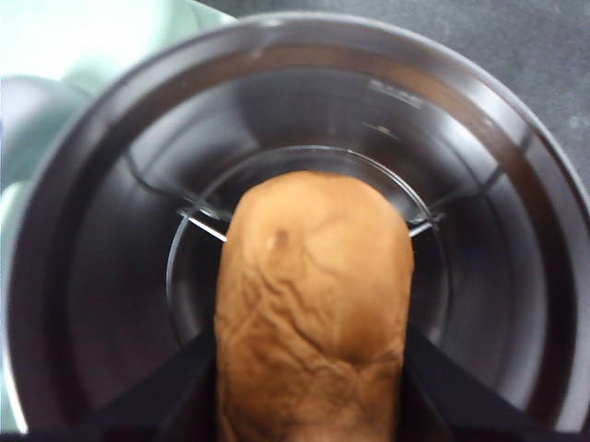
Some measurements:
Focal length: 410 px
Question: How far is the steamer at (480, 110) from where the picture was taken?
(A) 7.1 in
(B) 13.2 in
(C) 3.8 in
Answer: C

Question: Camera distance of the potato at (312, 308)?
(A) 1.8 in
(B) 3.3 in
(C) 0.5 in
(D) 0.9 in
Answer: B

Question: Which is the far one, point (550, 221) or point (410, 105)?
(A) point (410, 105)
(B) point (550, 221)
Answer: A

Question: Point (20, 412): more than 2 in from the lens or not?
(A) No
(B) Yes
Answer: B

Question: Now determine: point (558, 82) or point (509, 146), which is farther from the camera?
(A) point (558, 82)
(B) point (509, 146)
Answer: A

